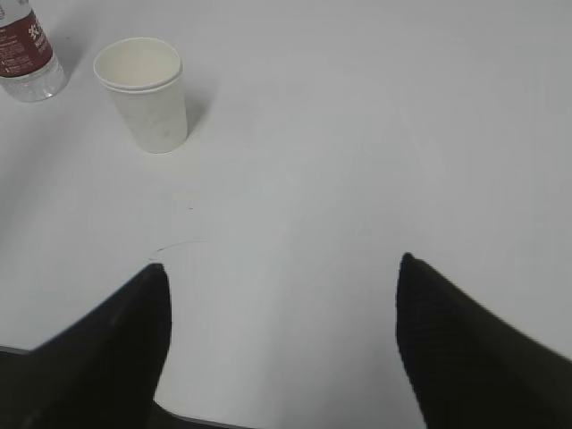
Query: Sideways move to line up with the cup at [145, 94], please. In mm, please. Format: JSON Count right as positive.
Result: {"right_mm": -109}
Query: What vertical offset, in the gripper frame, lies between the cup at [145, 94] and the gripper's approach axis? In mm, please. Format: JSON Positive means up.
Result: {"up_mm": 1}
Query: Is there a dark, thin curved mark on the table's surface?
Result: Yes, a thin dark curved mark is visible on the table.
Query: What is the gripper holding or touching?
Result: Nothing
Query: how much further forward from the gripper tips to the cup at [145, 94]
In mm, please. Format: JSON
Result: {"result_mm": 270}
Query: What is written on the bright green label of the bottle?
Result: The bottle's label is not green; it is dark red with white markings.
